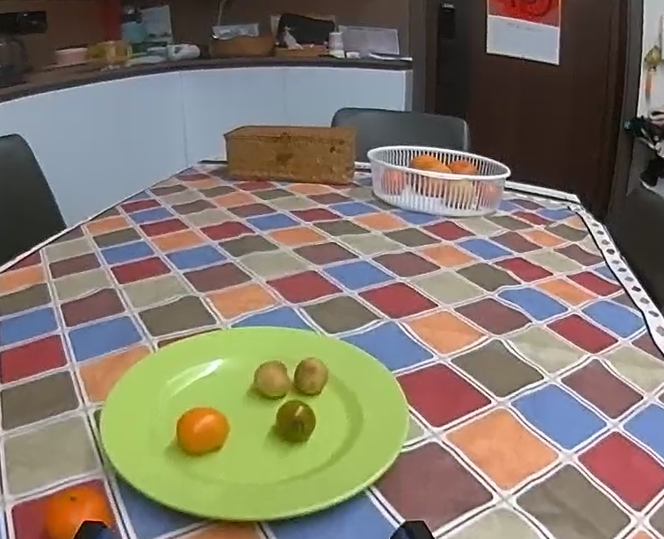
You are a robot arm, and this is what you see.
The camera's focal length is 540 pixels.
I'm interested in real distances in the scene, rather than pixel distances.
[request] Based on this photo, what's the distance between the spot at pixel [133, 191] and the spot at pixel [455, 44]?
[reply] About 1.52 metres.
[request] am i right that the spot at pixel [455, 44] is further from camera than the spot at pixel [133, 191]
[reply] Yes.
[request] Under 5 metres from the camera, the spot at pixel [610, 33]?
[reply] Yes.
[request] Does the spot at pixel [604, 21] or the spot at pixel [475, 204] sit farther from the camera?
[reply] The spot at pixel [604, 21].
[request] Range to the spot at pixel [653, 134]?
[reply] About 1.83 metres.
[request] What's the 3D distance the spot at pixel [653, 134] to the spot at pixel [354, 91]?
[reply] About 1.19 metres.
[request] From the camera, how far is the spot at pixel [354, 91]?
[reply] About 2.00 metres.
